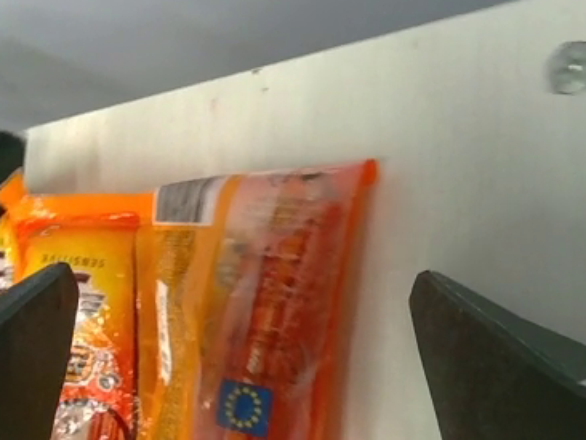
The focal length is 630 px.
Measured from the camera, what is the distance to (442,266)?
153 mm

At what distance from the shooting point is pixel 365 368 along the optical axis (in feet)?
0.530

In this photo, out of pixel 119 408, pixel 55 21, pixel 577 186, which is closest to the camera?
pixel 577 186

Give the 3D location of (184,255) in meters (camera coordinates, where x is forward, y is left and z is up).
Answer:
(0.182, 0.032, -0.010)

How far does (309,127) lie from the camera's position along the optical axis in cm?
18.6

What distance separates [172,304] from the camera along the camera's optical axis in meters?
0.183

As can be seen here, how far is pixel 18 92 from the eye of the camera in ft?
1.571

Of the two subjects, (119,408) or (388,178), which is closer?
(388,178)

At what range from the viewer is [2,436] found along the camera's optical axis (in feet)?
0.339

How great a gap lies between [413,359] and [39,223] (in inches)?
5.55

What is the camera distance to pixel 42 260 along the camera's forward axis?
21.1cm

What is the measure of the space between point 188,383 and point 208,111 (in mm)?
95

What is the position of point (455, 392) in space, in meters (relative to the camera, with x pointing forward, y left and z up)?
(0.121, -0.030, -0.032)

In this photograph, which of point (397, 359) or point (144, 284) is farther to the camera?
point (144, 284)

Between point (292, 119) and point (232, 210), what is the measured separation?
0.037 m

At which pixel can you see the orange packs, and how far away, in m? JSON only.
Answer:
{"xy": [208, 404], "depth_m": 0.163}

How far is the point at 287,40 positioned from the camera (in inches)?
18.99

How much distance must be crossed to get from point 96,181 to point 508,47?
0.174 meters
